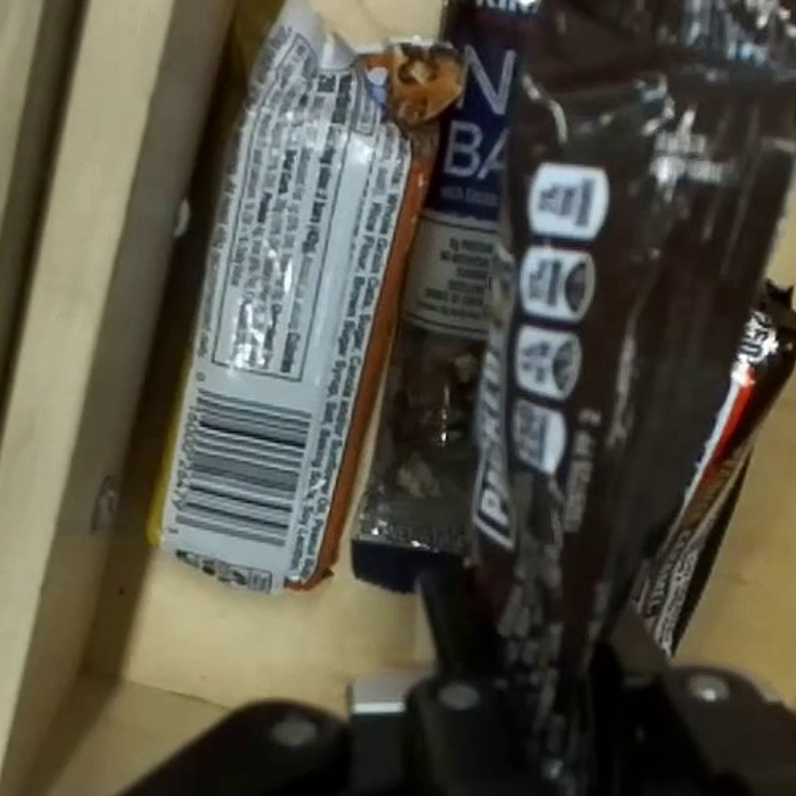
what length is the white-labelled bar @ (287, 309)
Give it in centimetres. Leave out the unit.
11.5
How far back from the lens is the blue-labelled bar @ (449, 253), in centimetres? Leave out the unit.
23.8
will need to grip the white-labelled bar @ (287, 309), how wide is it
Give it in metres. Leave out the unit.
0.039
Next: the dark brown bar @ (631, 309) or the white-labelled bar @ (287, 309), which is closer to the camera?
dark brown bar
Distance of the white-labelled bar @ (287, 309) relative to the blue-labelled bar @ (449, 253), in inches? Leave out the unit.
1.4
